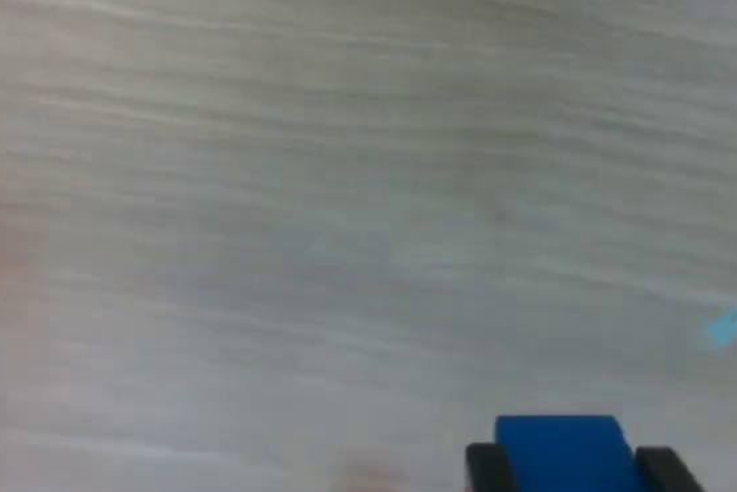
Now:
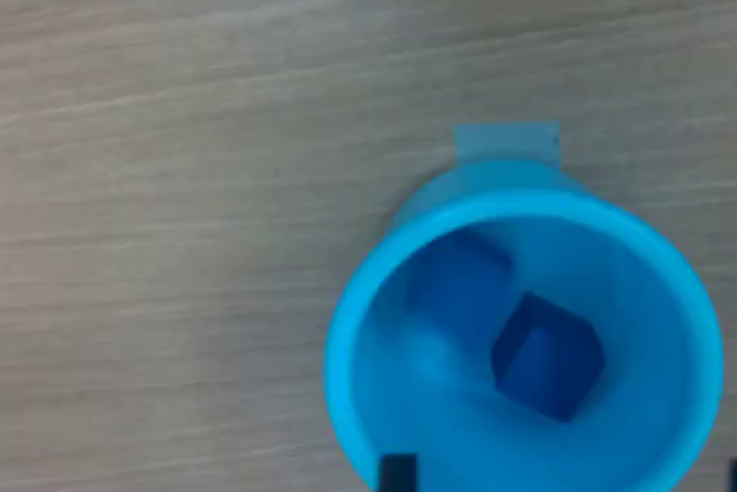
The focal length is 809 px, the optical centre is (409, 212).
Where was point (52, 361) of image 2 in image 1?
out of view
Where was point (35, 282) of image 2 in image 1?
out of view
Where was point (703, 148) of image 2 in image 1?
out of view
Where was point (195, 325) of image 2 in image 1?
out of view
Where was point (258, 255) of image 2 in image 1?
out of view
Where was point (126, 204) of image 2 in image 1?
out of view
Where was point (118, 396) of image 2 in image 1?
out of view
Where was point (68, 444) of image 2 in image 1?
out of view
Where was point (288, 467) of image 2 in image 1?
out of view
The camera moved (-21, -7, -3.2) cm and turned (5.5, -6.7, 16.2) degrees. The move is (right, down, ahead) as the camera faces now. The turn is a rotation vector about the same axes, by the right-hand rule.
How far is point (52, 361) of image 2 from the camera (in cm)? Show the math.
Match in image 1: out of view, so can't triangulate
Depth by eye ~ 29.0 cm
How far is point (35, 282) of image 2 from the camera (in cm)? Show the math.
Match in image 1: out of view, so can't triangulate
Depth by eye ~ 28.1 cm
